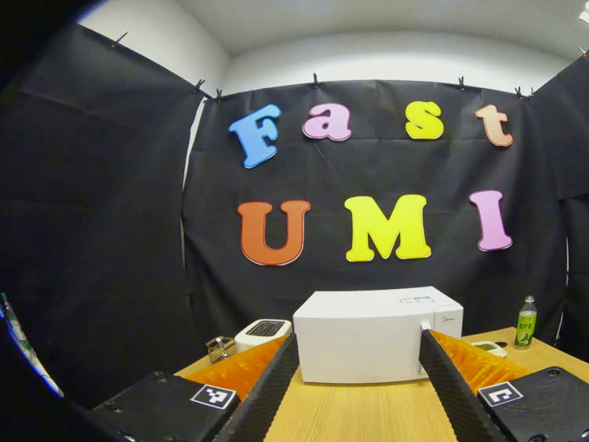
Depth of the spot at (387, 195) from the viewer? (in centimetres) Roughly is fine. Maybe 100 centimetres.
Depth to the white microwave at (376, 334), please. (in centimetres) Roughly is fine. 50 centimetres or so.
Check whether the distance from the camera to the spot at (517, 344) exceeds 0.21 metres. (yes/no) Yes.
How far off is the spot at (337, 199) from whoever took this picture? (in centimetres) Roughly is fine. Estimated at 106 centimetres.
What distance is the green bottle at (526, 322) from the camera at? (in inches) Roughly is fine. Looks like 18 inches.
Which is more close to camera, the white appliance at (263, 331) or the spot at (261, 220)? The white appliance at (263, 331) is the nearer one.
